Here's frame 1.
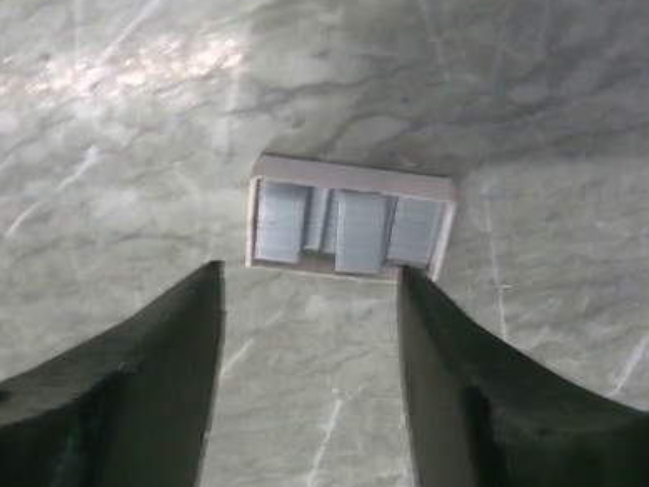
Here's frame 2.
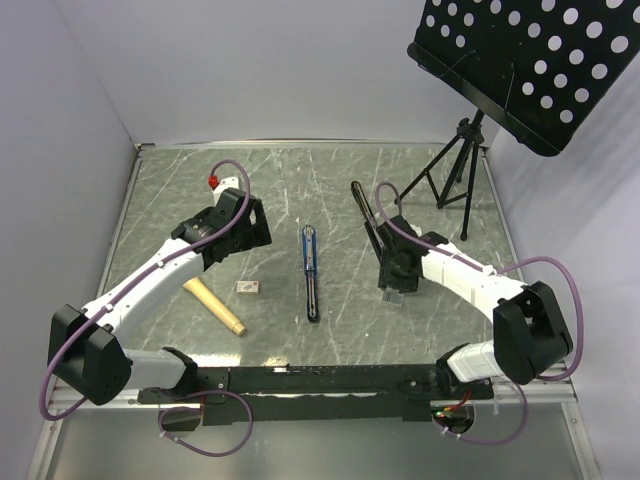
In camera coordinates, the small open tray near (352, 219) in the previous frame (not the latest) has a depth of 0.18 metres.
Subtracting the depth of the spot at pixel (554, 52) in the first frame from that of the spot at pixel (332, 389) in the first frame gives 0.07 metres.
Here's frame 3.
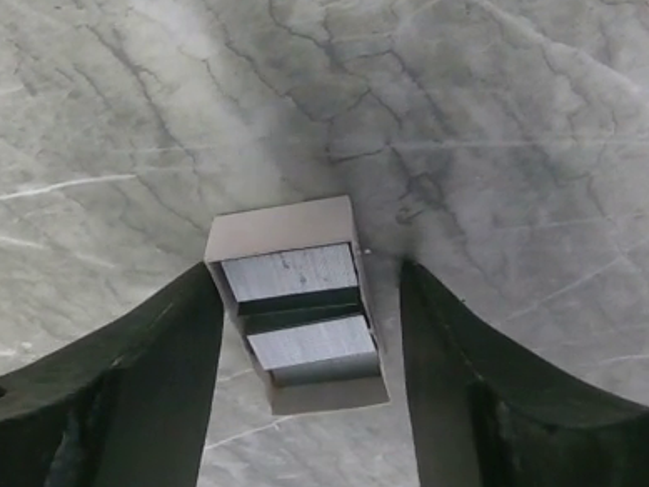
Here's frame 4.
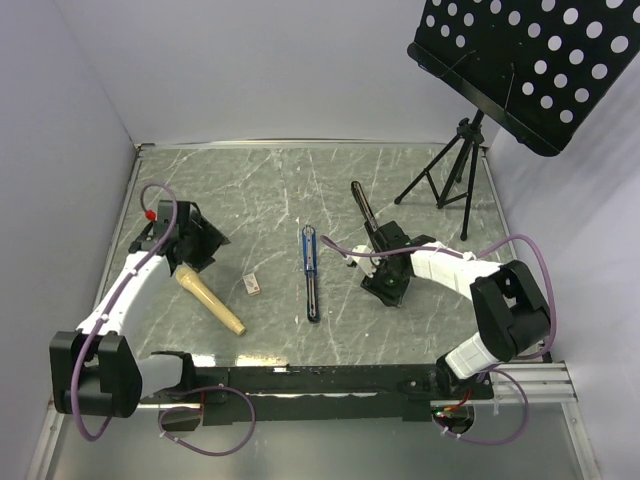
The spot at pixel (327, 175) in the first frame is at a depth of 0.17 metres.
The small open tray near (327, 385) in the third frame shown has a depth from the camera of 0.16 metres.
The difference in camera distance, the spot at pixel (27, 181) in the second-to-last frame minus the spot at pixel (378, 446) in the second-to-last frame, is -0.06 metres.
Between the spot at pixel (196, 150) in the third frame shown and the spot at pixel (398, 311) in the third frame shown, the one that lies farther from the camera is the spot at pixel (398, 311) in the third frame shown.
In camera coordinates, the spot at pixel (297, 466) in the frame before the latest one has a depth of 0.20 metres.
